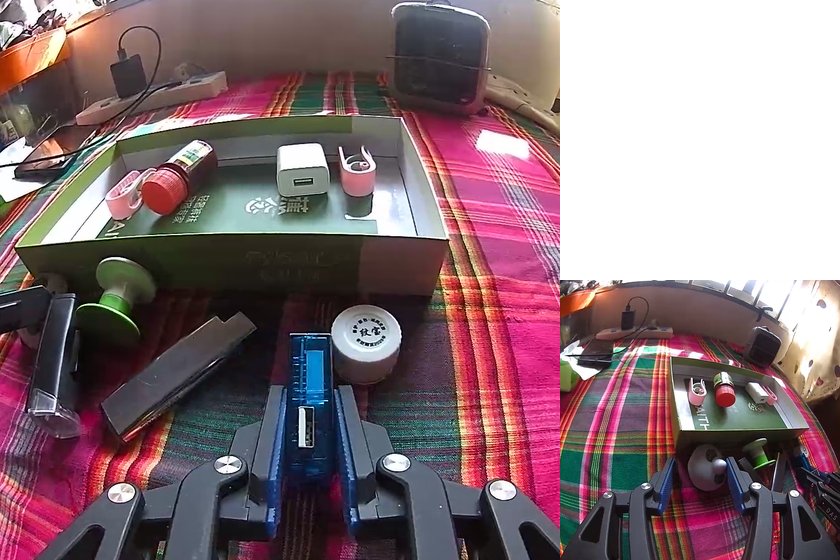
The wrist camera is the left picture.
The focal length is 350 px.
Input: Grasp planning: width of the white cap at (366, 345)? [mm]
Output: 25 mm
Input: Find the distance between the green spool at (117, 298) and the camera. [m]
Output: 0.141 m
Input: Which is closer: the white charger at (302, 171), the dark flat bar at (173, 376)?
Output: the dark flat bar
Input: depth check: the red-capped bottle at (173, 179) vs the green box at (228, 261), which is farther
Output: the red-capped bottle
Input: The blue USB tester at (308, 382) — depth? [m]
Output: 0.113 m
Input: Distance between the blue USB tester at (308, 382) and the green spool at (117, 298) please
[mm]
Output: 95 mm
